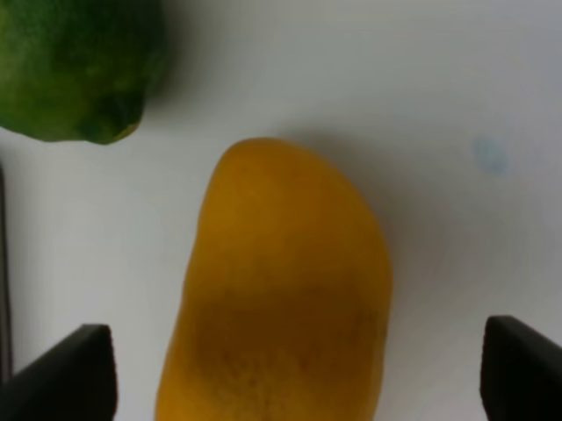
In its own frame, the gripper should go toward the mango seen at (281,290) by 0.2cm left and 0.3cm up.
The fingertips would draw level with the mango seen at (281,290) after a forward move of 1.8cm.
